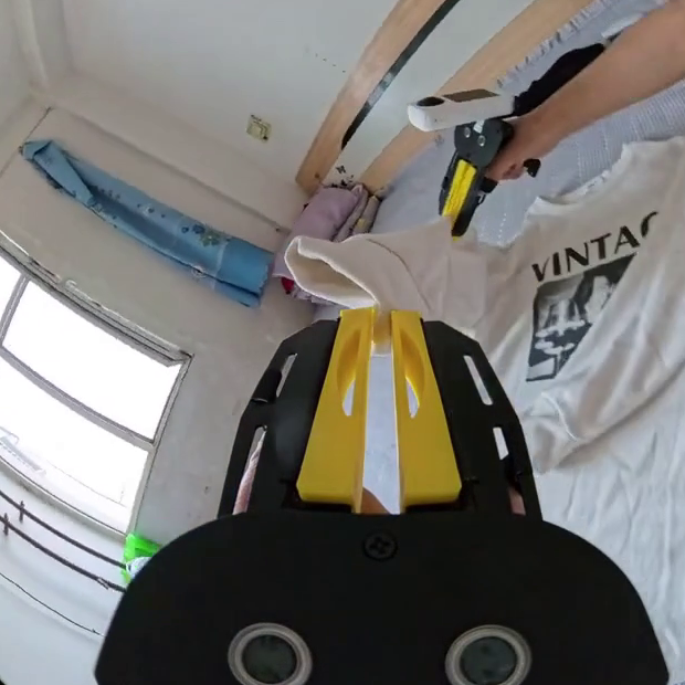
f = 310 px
> i need the depth for the spot at pixel 503,75
Options: 68 cm | 104 cm | 44 cm
68 cm
> Tell me the distance between the spot at pixel 523,302 and the spot at pixel 503,75.
Options: 52 cm | 86 cm
86 cm
> Estimate, in the real 3D scene, the distance from the spot at pixel 280,167 to the spot at pixel 241,319.
Options: 61 cm | 99 cm
99 cm
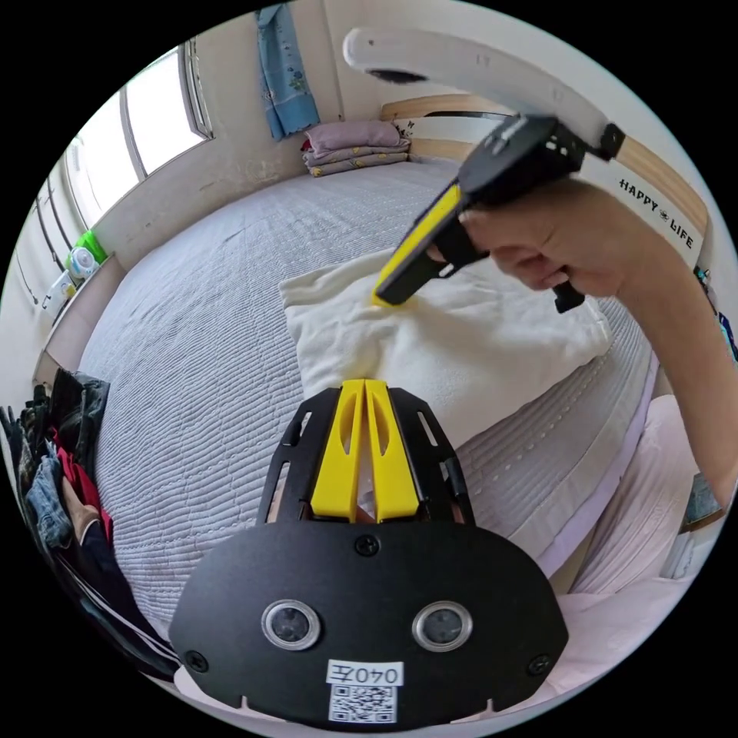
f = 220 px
> i need the depth for the spot at pixel 222,400
Options: 23 cm | 15 cm
23 cm
> Tell me the distance between the spot at pixel 492,433 and the spot at pixel 241,402.
Options: 28 cm | 4 cm | 7 cm | 14 cm
28 cm
> Estimate, in the real 3D scene, the distance from the spot at pixel 477,496 to the spot at pixel 222,400.
Options: 17 cm | 30 cm
30 cm
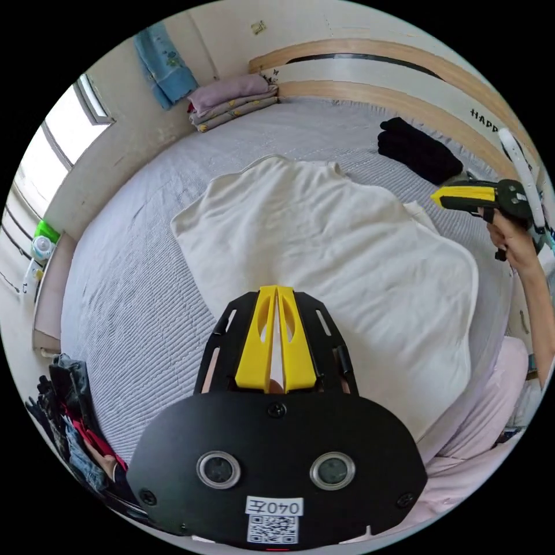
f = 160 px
> i need the depth for the spot at pixel 165,162
Options: 69 cm | 98 cm | 48 cm
69 cm
> Tell me the distance between the spot at pixel 345,372 and the spot at pixel 279,137.
Options: 18 cm | 28 cm | 44 cm | 69 cm
69 cm
> Estimate, in the real 3D scene, the distance from the spot at pixel 314,366 to the spot at pixel 392,221.
Options: 73 cm | 27 cm | 45 cm
27 cm
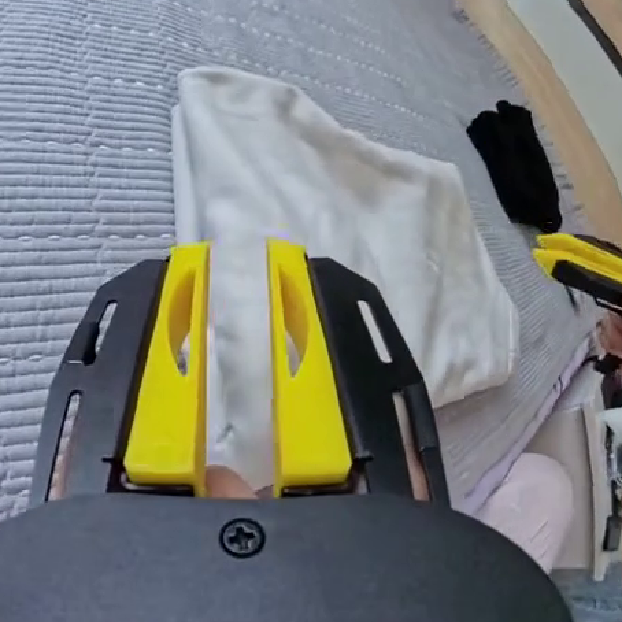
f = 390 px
> i need the depth for the spot at pixel 459,318
Options: 17 cm | 36 cm
36 cm
> Tell me the distance between the spot at pixel 106,433 and the spot at pixel 359,370. Measure in centimeters. No need to be exact.
5 cm
> Estimate, in the real 3D scene, the distance from the spot at pixel 480,100 to the spot at pixel 518,65.
Options: 10 cm | 31 cm | 18 cm
31 cm
